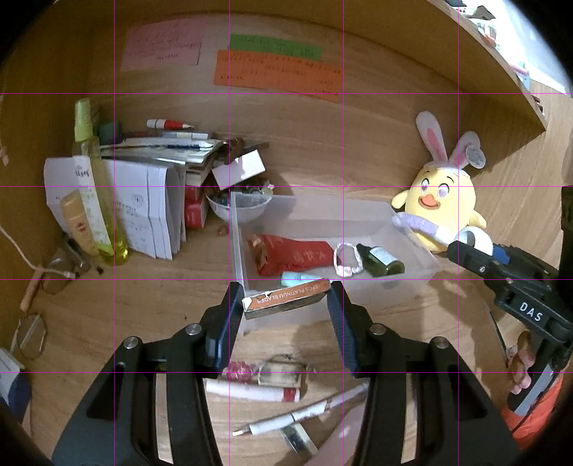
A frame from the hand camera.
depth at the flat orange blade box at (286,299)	0.11 m.
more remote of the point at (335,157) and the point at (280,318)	The point at (335,157).
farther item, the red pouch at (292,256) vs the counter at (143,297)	The red pouch.
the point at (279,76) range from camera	0.29 m.
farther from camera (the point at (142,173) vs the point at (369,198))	The point at (369,198).
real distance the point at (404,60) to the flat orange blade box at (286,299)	0.44 m.
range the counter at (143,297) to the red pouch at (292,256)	0.20 m.
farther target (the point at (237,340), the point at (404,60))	The point at (404,60).
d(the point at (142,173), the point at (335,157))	0.32 m.
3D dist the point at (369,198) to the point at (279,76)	0.31 m.
